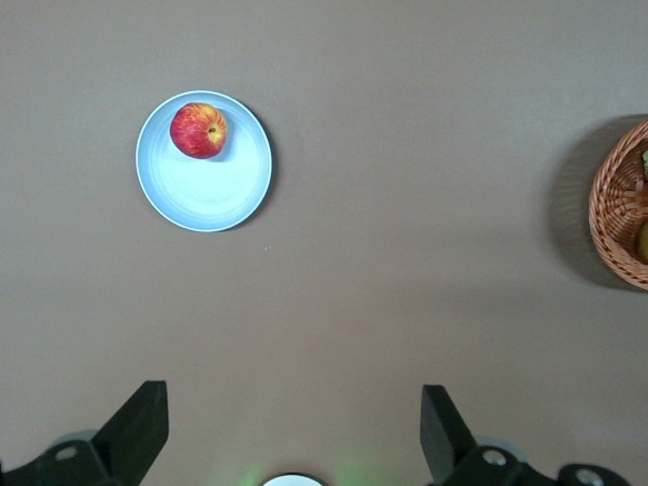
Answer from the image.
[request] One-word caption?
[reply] Apple
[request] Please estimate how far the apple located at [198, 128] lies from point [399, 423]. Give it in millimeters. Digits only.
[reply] 539
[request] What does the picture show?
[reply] A red and yellow apple sits on a light blue plate on a plain grayish surface, with a wicker basket partly in view at the right and black gripper fingers at the bottom.
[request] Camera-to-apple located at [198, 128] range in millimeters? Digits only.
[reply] 567
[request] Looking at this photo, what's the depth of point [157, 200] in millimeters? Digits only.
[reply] 635
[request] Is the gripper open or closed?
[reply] It's open
